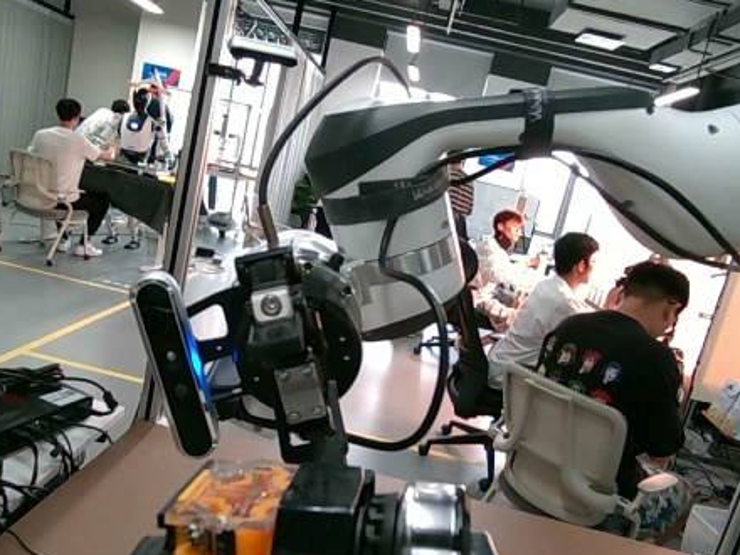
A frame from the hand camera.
Estimate how far from the lens the orange switch at (254,552) is.
131 millimeters

What's the depth of the spot at pixel (734,550) in this frame?
1301 millimeters

Which is closest to the camera between the spot at pixel (604,359) and the spot at pixel (564,116)?
The spot at pixel (564,116)

Looking at this photo, what's the depth of the spot at pixel (226,76)?
1163 millimeters

Which is at a greater distance from the camera, the spot at pixel (320,248) or the spot at pixel (268,59)?
The spot at pixel (268,59)

If you stretched a string from the orange switch at (254,552) straight to the spot at pixel (734,550), how long would it be?
1485 millimeters

Is the spot at pixel (375,520) more than 100 millimeters from where the picture was taken? (Y/N)
Y

